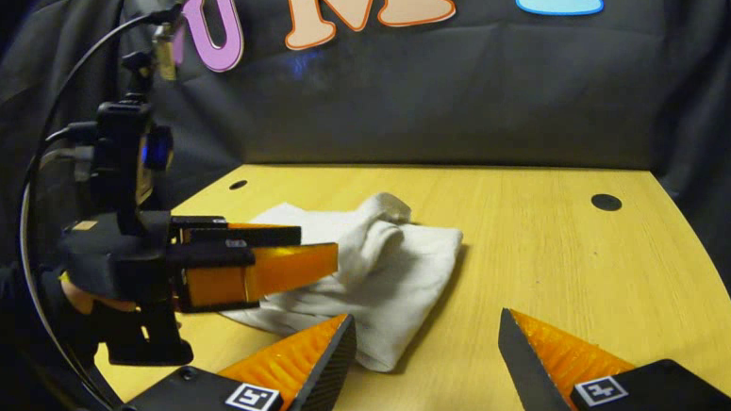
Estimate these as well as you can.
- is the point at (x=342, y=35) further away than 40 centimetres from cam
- yes
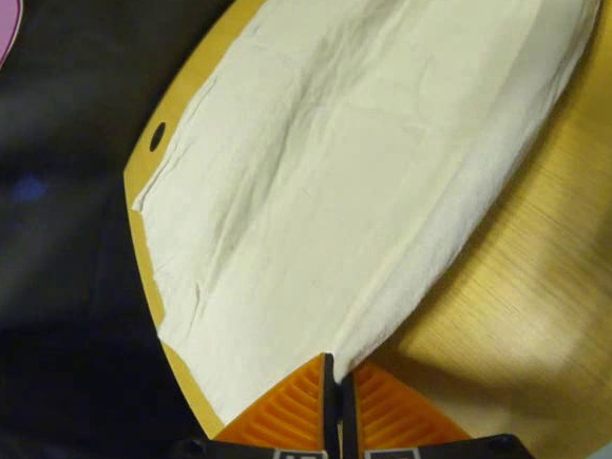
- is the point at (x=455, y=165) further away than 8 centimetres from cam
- yes
